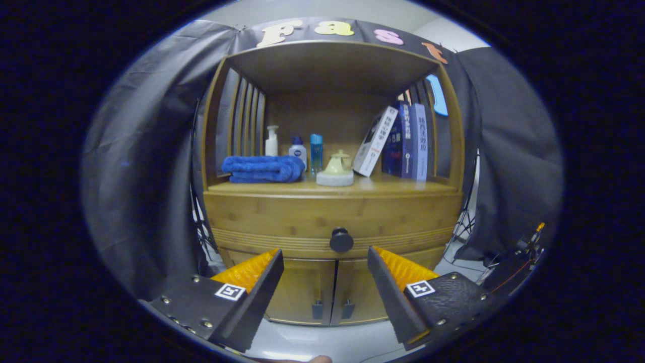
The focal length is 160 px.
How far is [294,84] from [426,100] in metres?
0.438

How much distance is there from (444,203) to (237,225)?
415 millimetres

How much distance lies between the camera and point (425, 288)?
6.3 centimetres

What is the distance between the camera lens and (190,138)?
0.522m

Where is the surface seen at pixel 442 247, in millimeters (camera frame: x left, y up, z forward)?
(-276, -161, 292)

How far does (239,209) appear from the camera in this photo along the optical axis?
0.271 m

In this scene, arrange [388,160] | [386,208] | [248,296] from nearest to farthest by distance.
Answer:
[248,296] → [386,208] → [388,160]

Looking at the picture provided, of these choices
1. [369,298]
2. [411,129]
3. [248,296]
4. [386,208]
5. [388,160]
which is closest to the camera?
[248,296]

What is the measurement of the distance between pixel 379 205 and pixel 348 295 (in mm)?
268

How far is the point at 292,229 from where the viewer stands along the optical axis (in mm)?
280

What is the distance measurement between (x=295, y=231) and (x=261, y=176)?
146 mm

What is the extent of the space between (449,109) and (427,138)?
0.135 metres

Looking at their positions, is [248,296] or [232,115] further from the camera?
[232,115]

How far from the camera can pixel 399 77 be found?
14.02 inches

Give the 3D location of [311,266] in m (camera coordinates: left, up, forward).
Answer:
(0.028, -0.179, 0.295)

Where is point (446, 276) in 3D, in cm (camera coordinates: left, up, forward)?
(-7.5, -6.3, 6.7)

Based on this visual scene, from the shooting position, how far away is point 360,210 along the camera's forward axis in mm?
272

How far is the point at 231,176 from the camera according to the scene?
0.345 meters

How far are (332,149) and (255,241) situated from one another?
461 mm

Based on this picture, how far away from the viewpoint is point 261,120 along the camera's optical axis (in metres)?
0.543

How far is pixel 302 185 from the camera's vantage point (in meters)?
0.326

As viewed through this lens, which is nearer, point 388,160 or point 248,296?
point 248,296

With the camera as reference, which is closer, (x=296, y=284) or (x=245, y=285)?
(x=245, y=285)
